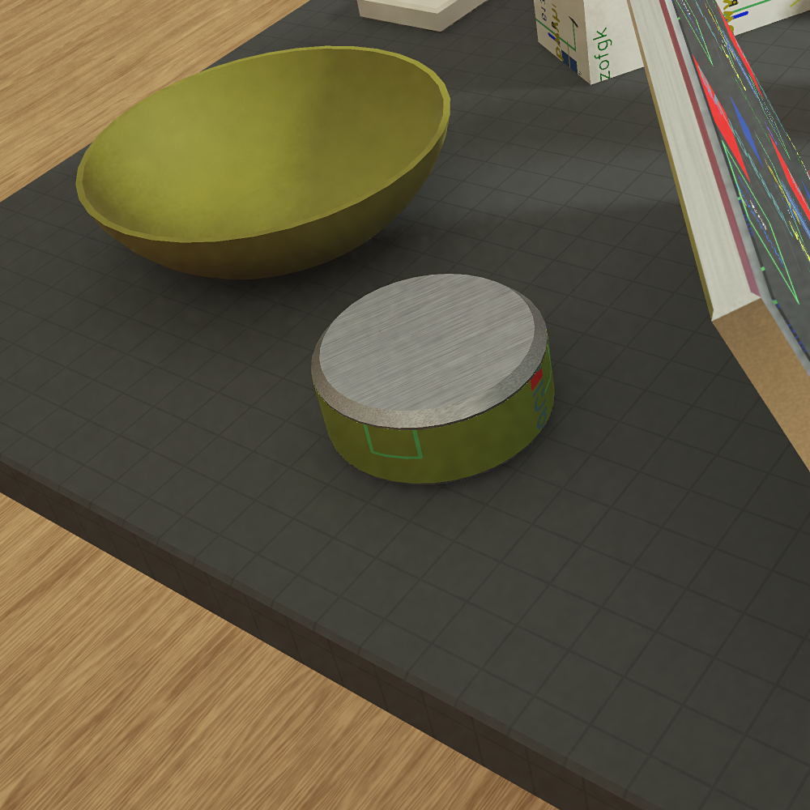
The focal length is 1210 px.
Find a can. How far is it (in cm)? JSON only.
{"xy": [434, 379], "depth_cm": 41.0}
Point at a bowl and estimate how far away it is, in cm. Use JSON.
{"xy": [267, 160], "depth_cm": 60.4}
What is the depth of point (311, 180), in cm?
59.0
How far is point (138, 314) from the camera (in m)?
0.536
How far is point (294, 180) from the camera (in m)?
0.593
